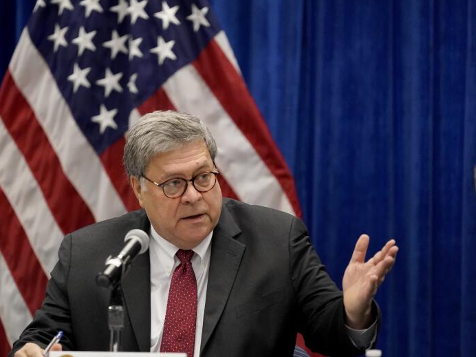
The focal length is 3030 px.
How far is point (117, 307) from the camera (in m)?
5.038
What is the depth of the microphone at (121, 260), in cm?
506.1
